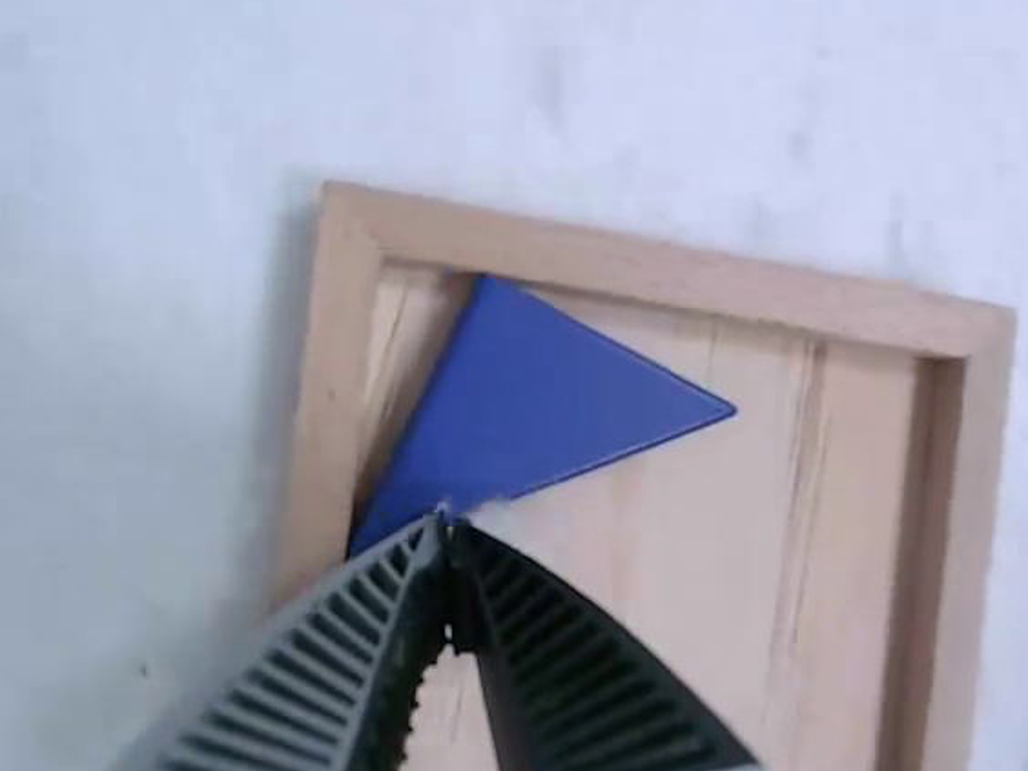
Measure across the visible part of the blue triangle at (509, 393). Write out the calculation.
Real size: about 3.3 cm
Edges: (472, 292), (544, 487)
Apparent size = sqrt((544 - 472)^2 + (487 - 292)^2) = 208 px
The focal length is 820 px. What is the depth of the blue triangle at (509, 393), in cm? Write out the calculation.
Depth = focal length * real size / apparent size = 820 * 3.3 / 208 = 13.0 cm
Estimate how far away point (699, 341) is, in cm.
14.2
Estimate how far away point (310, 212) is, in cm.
13.1
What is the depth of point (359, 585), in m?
0.108
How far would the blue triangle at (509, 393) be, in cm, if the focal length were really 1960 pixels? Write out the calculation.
Depth = focal length * real size / apparent size = 1960 * 3.3 / 208 = 31.1 cm
